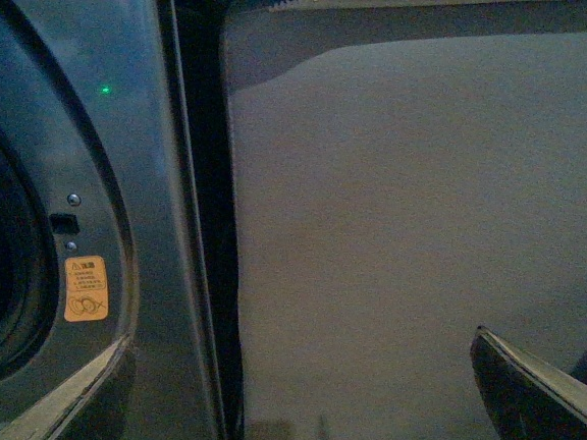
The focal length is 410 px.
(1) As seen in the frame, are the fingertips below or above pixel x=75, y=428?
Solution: Above.
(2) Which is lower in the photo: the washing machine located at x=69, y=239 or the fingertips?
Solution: The fingertips.
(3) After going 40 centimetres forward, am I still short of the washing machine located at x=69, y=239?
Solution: No.
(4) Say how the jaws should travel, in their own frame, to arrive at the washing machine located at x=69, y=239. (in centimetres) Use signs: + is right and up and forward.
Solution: [-14.1, -6.5, 17.0]
